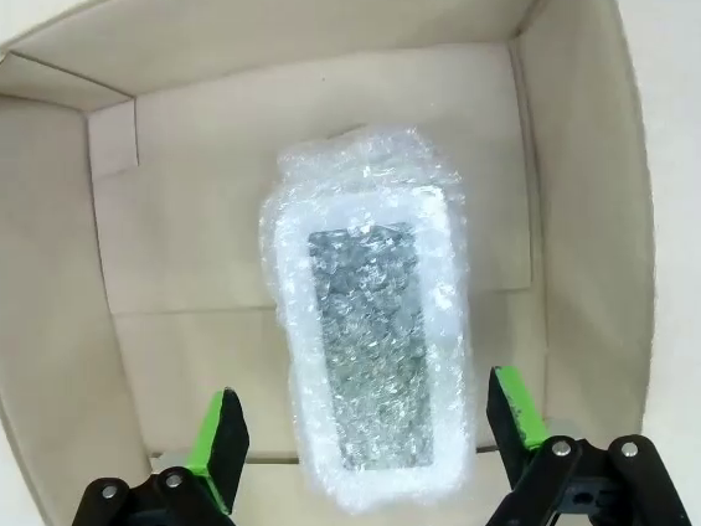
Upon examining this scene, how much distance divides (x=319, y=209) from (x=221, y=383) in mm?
132

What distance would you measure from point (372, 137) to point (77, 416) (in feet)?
0.676

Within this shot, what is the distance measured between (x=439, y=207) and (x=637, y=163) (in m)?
0.073

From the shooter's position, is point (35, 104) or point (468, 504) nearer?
point (35, 104)

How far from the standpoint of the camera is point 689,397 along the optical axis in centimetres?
11.1

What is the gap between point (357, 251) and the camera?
0.550 feet

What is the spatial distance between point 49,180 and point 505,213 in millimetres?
236

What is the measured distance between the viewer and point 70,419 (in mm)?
194

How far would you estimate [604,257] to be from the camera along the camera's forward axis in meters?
0.143

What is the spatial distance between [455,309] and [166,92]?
0.612 feet

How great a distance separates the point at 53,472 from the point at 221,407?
0.137 meters

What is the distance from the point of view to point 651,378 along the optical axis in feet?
0.370

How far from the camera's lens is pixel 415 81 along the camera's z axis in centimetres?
20.6

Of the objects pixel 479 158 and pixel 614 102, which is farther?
pixel 479 158

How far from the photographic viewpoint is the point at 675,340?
0.359 feet

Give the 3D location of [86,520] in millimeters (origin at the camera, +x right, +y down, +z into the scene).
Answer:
(-58, 57, 75)

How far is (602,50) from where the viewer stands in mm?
114

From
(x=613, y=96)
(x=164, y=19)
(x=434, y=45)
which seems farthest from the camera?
(x=434, y=45)

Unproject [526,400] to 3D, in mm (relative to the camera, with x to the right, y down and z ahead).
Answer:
(50, 39, 117)

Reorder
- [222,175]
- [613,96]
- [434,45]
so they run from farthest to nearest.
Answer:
1. [222,175]
2. [434,45]
3. [613,96]

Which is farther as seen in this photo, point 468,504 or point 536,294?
point 468,504

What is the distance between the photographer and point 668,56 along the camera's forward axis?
3.77 inches

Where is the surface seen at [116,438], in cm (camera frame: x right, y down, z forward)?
(-14.0, 10.6, 22.9)
